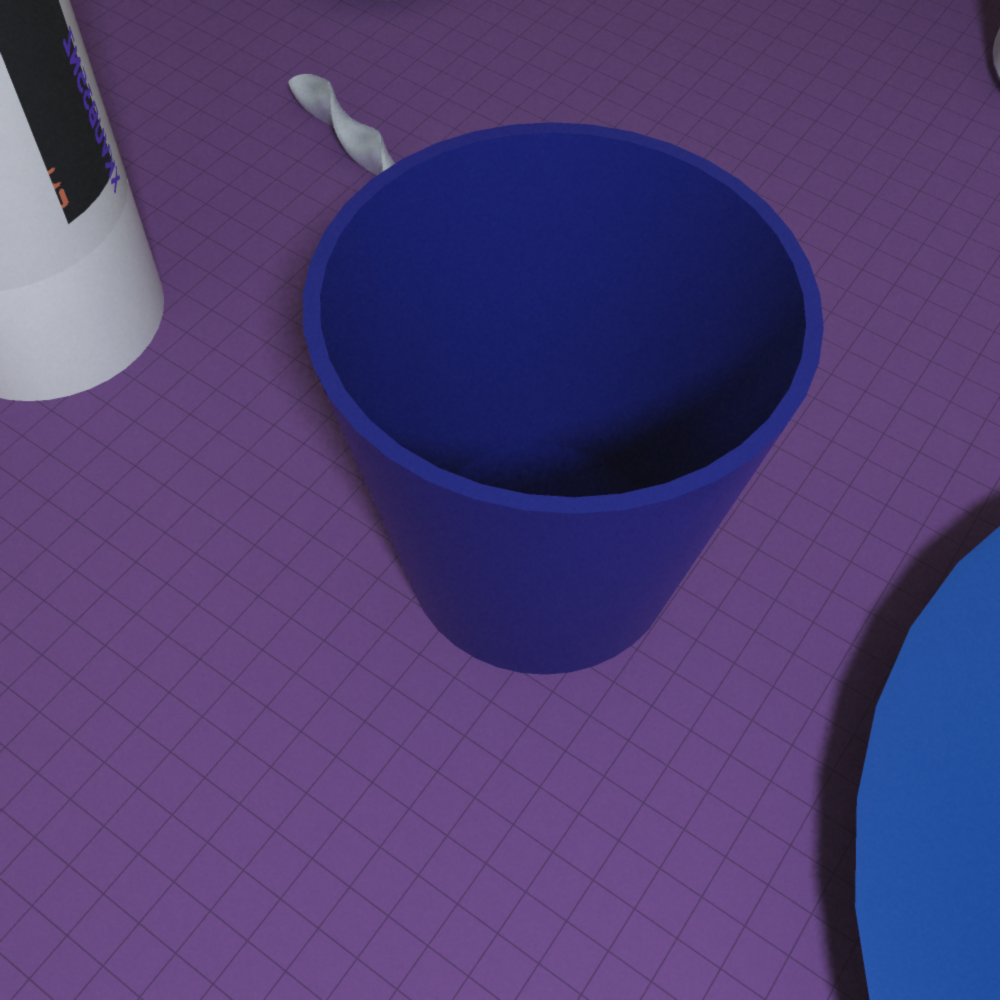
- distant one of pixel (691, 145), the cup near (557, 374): Pixel (691, 145).
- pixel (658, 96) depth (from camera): 0.370 m.
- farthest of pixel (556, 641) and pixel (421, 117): Pixel (421, 117).
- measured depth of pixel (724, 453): 0.238 m.
